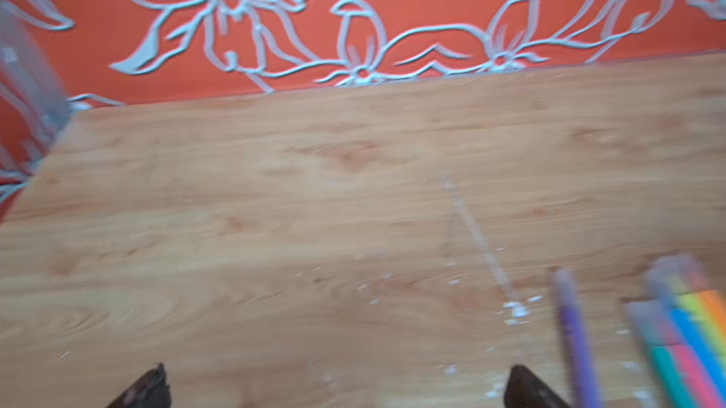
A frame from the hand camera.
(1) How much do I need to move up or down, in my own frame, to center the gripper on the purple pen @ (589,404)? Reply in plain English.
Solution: The TCP, moving up or down in the tool frame to center on the purple pen @ (589,404), needs to go 6.3 in down.
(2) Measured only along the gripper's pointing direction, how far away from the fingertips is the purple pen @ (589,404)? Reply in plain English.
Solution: To be level with the purple pen @ (589,404), the gripper must still advance 3.9 in.
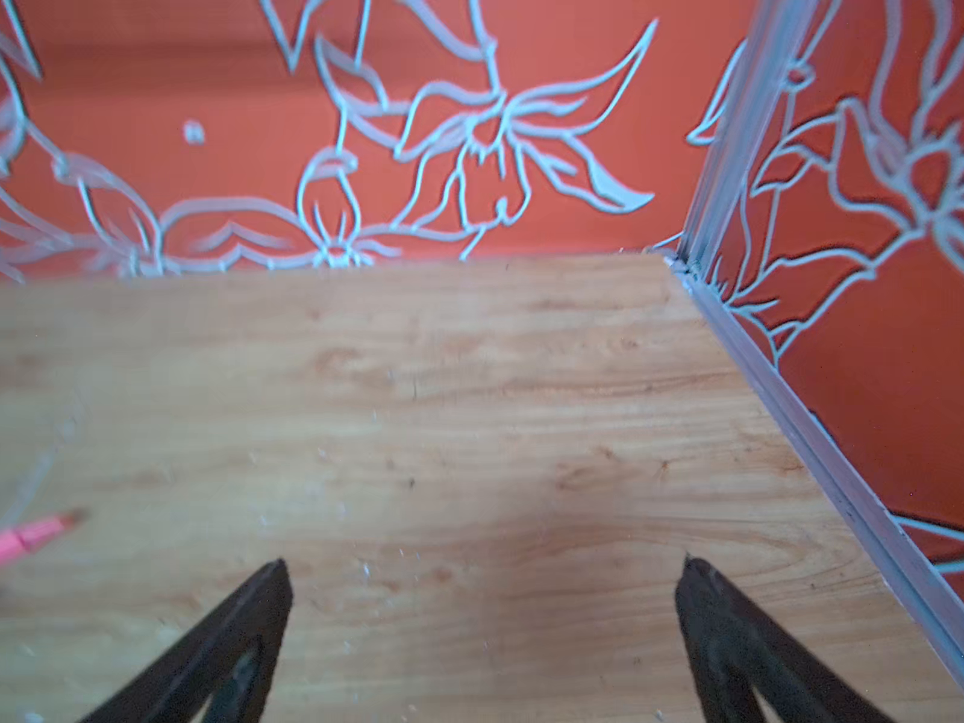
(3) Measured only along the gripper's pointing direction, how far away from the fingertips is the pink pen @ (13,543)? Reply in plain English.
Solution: To be level with the pink pen @ (13,543), the gripper must still advance 4.5 in.
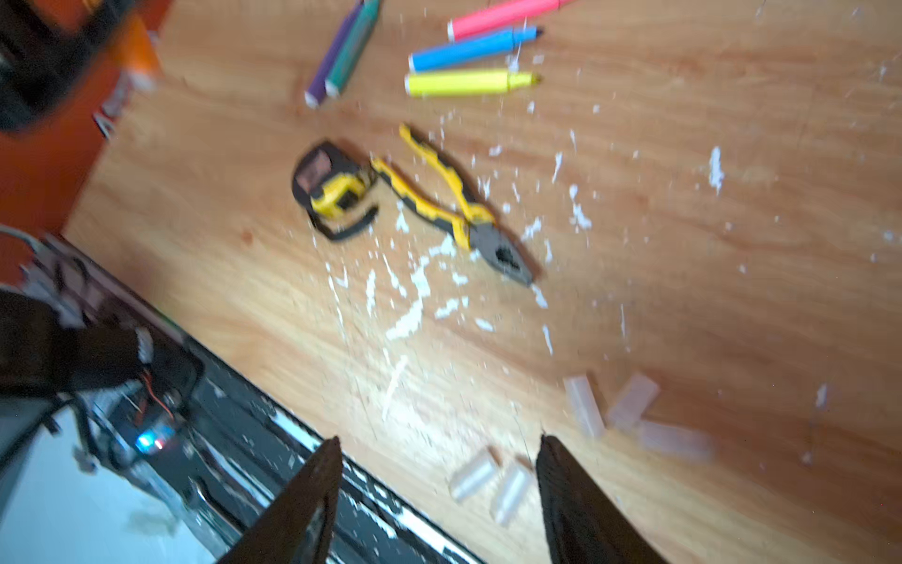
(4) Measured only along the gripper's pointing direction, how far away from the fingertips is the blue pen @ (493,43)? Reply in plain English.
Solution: To be level with the blue pen @ (493,43), the gripper must still advance 10.7 in.
